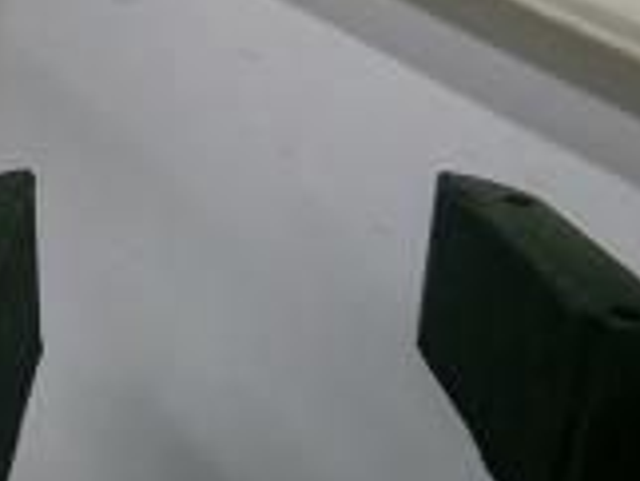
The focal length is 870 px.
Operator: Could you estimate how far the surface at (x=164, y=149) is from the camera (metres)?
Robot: roughly 0.176 m
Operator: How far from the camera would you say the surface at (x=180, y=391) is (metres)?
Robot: roughly 0.148 m
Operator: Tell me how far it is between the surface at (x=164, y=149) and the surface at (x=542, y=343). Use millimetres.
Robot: roughly 110 mm
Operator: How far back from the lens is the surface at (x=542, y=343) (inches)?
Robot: roughly 3.2 in
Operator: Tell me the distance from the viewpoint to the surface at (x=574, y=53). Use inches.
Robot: roughly 7.9 in
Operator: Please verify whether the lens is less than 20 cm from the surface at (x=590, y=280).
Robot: yes
